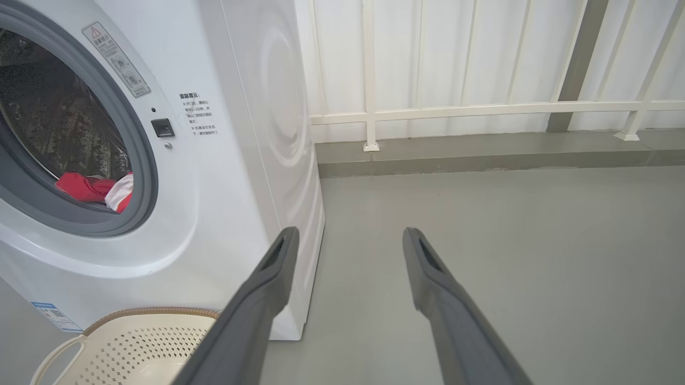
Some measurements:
Operator: What's the range from the camera to the white railing at <482, 109>?
a) 115.5 cm b) 191.3 cm c) 69.7 cm
Robot: a) 115.5 cm
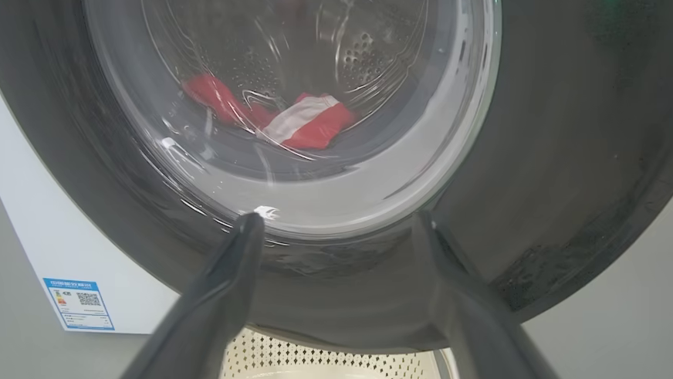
Operator: What's the range from the camera to the surface at <616, 302>?
a) 79.9 cm b) 36.8 cm c) 376.3 cm d) 173.4 cm
Robot: a) 79.9 cm
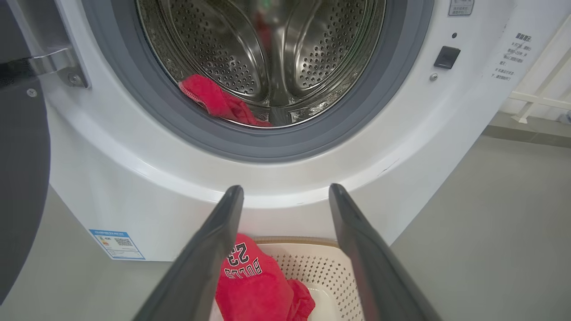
Operator: What's the range from the camera to the steel drum at <277, 53>?
a) 50.8 cm b) 26.4 cm c) 188.6 cm d) 97.9 cm
Robot: a) 50.8 cm
